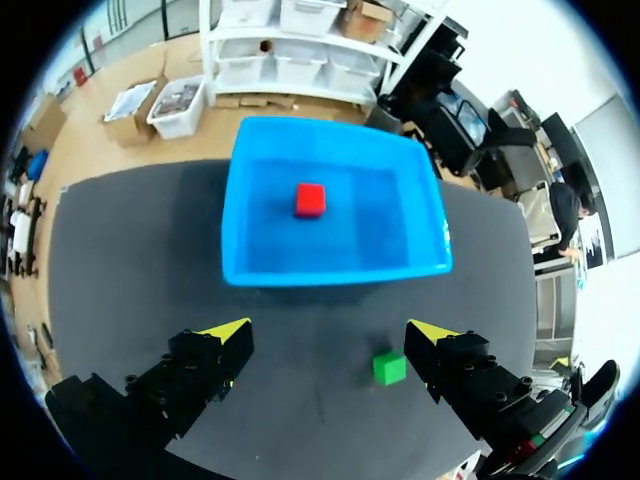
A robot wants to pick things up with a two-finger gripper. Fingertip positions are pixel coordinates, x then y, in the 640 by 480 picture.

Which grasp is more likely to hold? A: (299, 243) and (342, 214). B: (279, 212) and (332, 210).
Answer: B

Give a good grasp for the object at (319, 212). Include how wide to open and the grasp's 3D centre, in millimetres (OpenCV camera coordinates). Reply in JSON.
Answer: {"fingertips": [[283, 205], [328, 207]], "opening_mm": 52, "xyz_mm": [-26, -44, 241]}

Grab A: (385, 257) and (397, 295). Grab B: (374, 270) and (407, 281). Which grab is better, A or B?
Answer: A

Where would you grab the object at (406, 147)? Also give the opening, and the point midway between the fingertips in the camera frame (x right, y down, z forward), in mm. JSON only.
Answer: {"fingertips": [[343, 296], [344, 263]], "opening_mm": 32, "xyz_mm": [14, 33, 198]}

